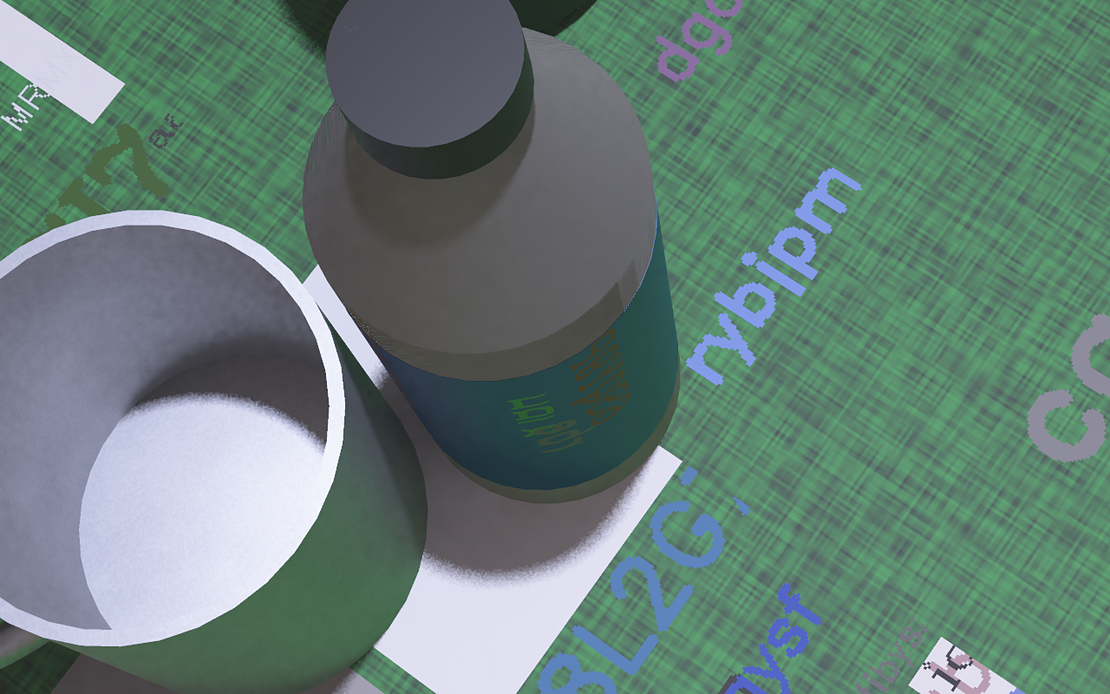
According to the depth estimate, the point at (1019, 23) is 18.7 inches from the camera.
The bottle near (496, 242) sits 12.5 inches from the camera.
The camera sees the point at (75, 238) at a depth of 15.1 inches.
